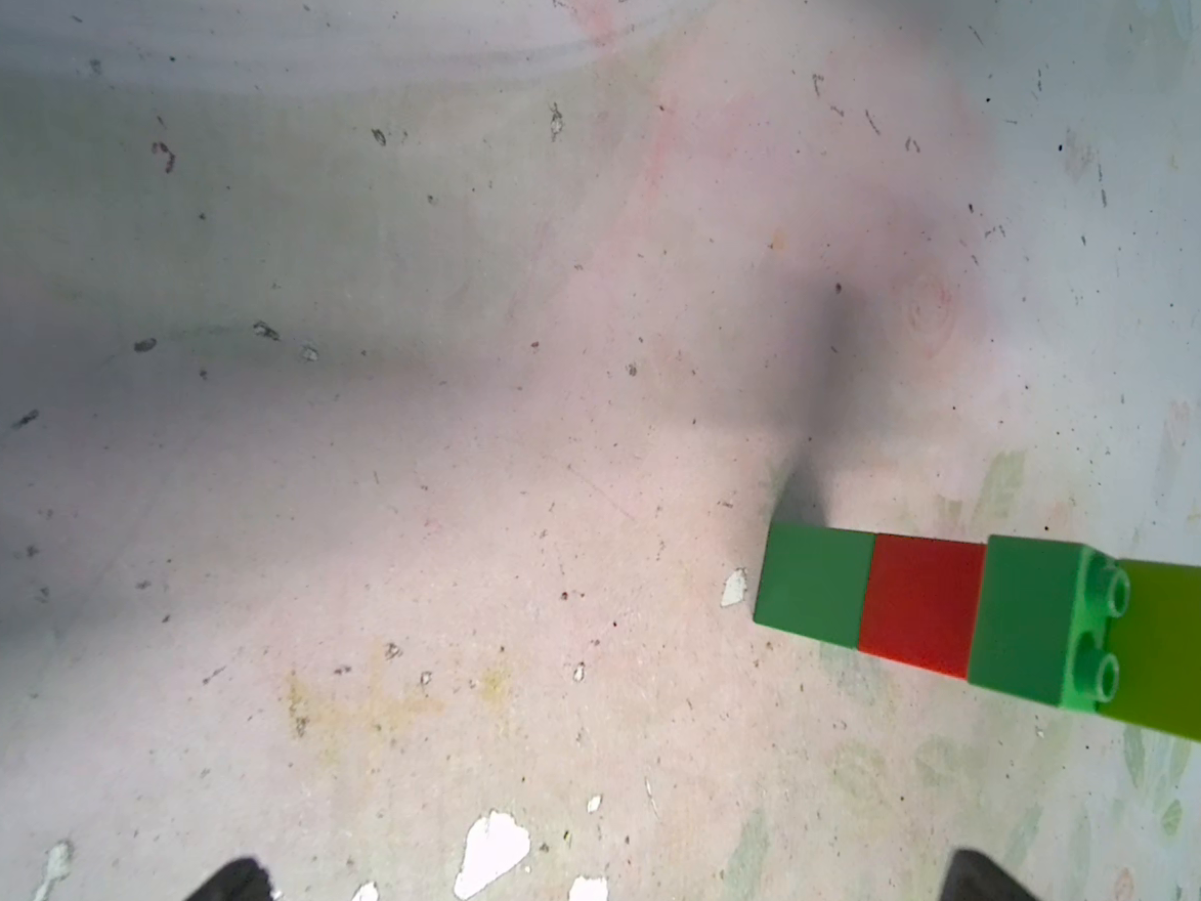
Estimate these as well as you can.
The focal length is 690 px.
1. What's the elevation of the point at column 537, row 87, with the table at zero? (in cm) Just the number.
0.0
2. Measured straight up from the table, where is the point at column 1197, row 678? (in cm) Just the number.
10.9
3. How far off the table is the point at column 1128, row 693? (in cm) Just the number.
9.9
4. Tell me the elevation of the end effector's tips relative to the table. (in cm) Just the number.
8.0
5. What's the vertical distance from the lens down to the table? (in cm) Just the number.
15.7
